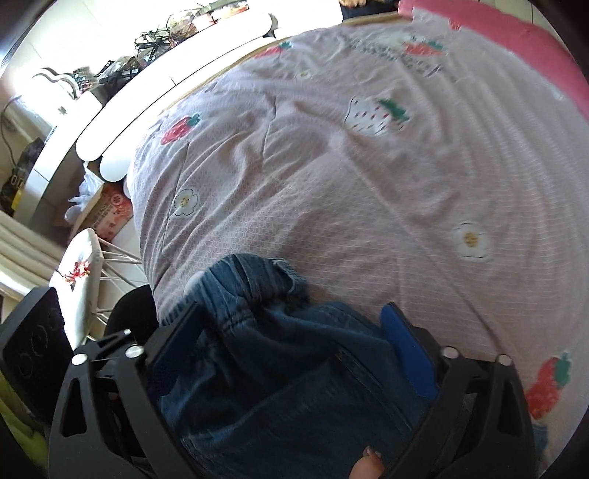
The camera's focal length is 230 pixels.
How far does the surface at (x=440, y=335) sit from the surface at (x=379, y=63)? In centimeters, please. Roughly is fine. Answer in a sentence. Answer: The straight-line distance between the surface at (x=379, y=63) and the surface at (x=440, y=335) is 35 cm.
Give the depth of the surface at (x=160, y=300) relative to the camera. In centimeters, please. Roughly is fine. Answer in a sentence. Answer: The surface at (x=160, y=300) appears at a camera distance of 20 cm.
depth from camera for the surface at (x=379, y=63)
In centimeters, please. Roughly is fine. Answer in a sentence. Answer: The camera is separated from the surface at (x=379, y=63) by 24 cm.
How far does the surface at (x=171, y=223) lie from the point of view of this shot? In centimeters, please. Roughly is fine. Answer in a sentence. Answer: The distance between the camera and the surface at (x=171, y=223) comes out to 22 cm.
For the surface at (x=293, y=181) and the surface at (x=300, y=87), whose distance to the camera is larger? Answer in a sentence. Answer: Comparing the surface at (x=300, y=87) and the surface at (x=293, y=181), the more distant object is the surface at (x=300, y=87).
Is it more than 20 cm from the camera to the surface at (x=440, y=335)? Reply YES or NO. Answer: NO
